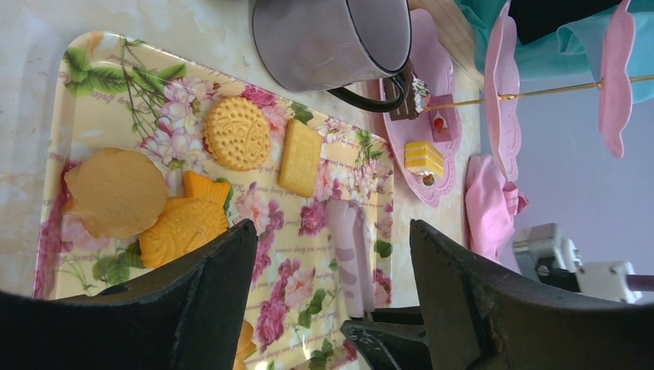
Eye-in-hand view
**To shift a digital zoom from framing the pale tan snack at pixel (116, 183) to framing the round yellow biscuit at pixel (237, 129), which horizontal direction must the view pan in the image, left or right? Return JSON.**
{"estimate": "right"}

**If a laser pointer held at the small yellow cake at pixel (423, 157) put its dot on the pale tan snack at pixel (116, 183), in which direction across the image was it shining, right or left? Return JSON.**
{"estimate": "left"}

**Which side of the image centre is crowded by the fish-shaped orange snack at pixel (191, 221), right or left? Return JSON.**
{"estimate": "left"}

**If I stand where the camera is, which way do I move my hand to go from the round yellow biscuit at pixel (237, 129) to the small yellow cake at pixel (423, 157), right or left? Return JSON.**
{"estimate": "right"}

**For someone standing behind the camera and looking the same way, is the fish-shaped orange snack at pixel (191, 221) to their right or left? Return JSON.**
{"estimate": "left"}

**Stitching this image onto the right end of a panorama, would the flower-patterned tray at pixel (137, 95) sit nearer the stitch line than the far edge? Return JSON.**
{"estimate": "yes"}

